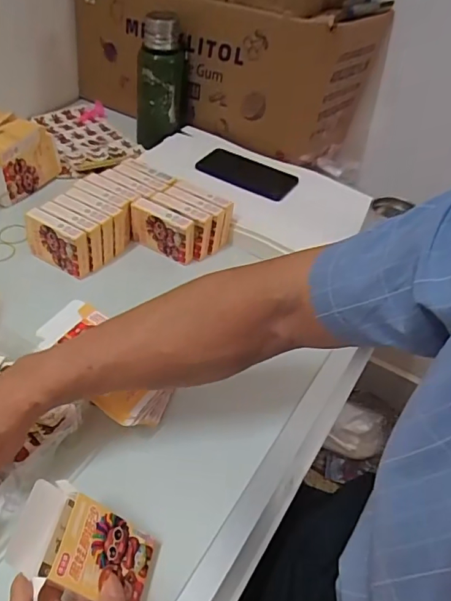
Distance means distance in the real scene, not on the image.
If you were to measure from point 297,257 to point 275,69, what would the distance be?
2.122 feet

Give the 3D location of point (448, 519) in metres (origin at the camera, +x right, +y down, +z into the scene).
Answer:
(0.123, 0.126, 0.274)

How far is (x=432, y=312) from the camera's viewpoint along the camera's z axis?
11.30 inches

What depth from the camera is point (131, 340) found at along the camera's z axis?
1.214ft

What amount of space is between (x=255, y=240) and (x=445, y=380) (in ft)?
1.62

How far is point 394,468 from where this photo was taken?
0.30 meters

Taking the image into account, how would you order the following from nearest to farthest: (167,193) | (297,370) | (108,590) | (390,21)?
(108,590) < (297,370) < (167,193) < (390,21)

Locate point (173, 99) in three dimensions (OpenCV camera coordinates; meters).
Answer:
(-0.112, -0.372, 0.950)

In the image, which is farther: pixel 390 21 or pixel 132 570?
pixel 390 21

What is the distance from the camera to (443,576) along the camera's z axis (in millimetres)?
270

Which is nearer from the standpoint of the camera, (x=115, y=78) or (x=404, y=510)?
(x=404, y=510)

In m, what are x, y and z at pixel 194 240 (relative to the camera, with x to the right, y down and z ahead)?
(-0.052, -0.078, 0.682)

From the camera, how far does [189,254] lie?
0.68 meters

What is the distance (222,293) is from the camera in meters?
0.39

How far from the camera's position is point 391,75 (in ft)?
3.88

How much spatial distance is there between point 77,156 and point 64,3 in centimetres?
29.7

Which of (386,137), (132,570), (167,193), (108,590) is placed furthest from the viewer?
(386,137)

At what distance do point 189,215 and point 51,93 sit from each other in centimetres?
70.9

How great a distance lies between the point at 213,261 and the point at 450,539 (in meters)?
0.50

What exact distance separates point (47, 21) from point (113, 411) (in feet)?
2.89

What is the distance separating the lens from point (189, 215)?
0.67 meters

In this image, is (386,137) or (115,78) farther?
(386,137)

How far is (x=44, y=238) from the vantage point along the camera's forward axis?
0.63m
